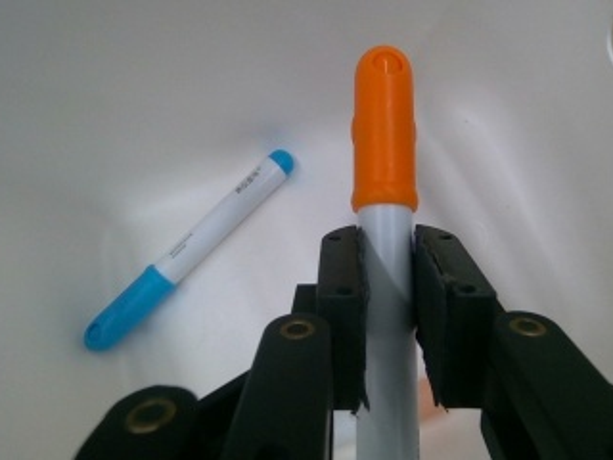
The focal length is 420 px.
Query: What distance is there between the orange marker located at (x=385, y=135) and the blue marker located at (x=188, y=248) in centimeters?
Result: About 14.0 cm.
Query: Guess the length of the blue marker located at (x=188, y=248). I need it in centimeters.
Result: About 13.6 cm.
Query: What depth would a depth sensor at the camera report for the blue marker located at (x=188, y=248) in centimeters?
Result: About 20.9 cm.
